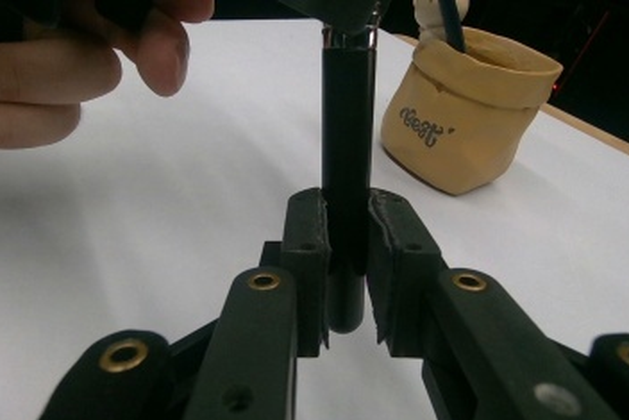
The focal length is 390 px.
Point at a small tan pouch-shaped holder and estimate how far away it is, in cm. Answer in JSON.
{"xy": [470, 95], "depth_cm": 19.8}
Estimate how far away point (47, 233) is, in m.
0.16
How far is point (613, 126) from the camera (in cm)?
137.6
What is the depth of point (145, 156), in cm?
21.3
